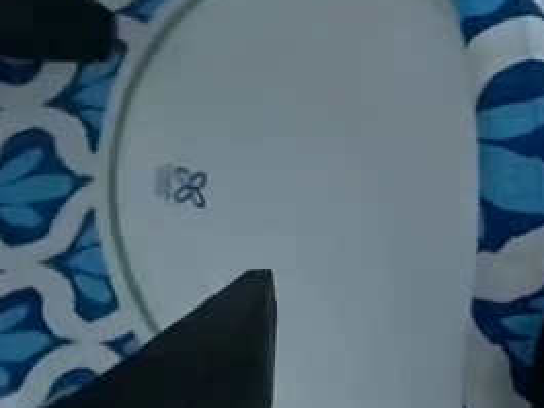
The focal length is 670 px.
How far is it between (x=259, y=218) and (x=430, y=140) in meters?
0.04

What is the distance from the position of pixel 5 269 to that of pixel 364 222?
0.299 feet

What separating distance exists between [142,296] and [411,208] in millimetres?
72

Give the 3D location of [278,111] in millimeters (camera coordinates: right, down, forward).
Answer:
(2, -21, 153)

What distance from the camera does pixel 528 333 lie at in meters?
0.09

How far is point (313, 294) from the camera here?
0.511ft

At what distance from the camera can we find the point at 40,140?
166mm

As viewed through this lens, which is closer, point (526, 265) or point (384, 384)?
point (526, 265)

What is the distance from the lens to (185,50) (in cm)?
15.7

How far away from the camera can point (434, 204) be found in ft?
0.46

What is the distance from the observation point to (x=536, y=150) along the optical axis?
86 mm

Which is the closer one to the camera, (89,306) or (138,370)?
(138,370)

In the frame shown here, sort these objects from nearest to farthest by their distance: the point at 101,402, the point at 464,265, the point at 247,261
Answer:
the point at 101,402
the point at 464,265
the point at 247,261

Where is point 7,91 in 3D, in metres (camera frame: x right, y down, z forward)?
(-0.062, -0.027, 0.161)

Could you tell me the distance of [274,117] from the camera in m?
0.15

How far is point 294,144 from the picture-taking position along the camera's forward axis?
153mm

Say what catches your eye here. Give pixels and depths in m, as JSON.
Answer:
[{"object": "top bowl", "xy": [267, 199], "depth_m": 0.158}]
